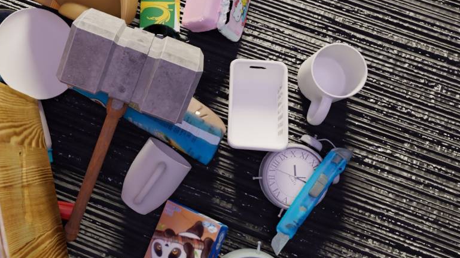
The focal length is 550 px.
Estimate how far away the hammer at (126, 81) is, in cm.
71.7
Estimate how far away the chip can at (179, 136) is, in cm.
78.0
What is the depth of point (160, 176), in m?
0.708
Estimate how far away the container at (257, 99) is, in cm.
77.3
